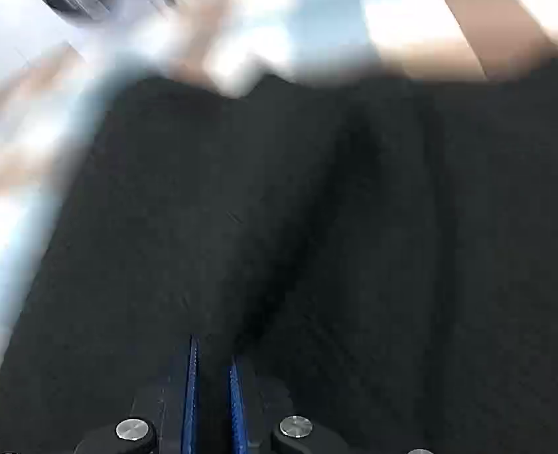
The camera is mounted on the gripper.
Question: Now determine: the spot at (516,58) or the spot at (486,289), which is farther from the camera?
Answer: spot at (516,58)

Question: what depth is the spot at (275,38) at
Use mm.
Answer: 309

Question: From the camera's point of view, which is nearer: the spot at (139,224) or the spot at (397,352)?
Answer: spot at (397,352)

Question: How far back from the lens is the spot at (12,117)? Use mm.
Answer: 472

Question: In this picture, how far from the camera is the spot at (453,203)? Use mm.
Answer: 149

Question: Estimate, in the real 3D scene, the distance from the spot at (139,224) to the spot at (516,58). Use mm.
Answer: 240

